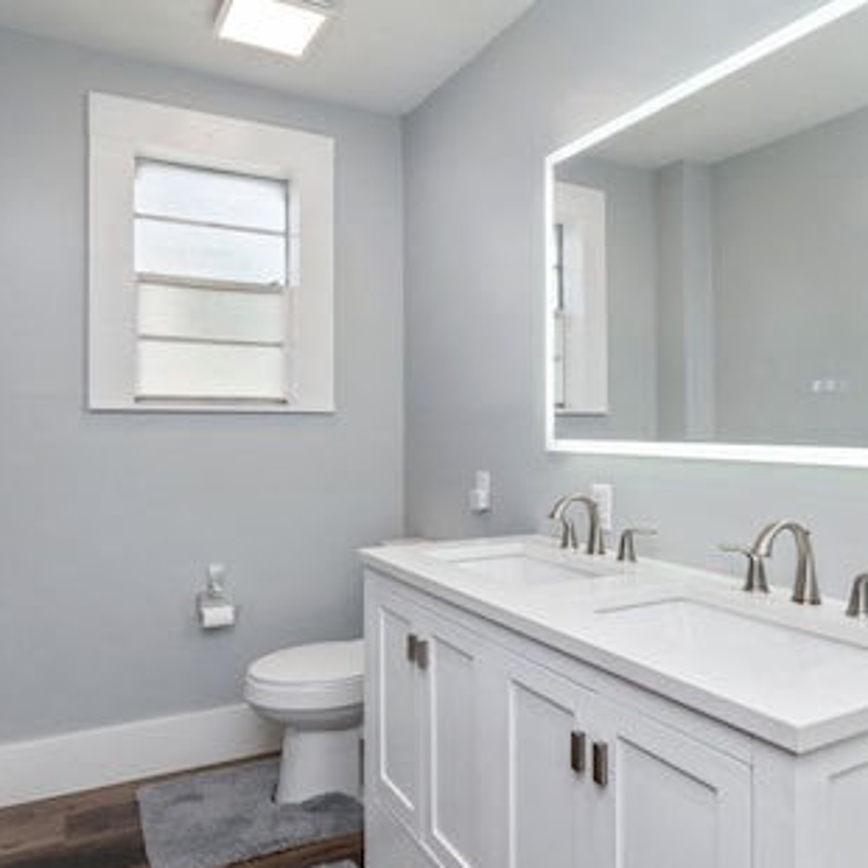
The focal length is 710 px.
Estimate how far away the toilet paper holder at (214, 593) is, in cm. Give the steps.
Edge pixels: (211, 563), (219, 631)
True size ~ 25.3 cm
Apparent size = sqrt((219 - 211)**2 + (631 - 563)**2) = 68 px
Depth = focal length * true size / apparent size = 710 * 25.3 / 68 = 264.2 cm
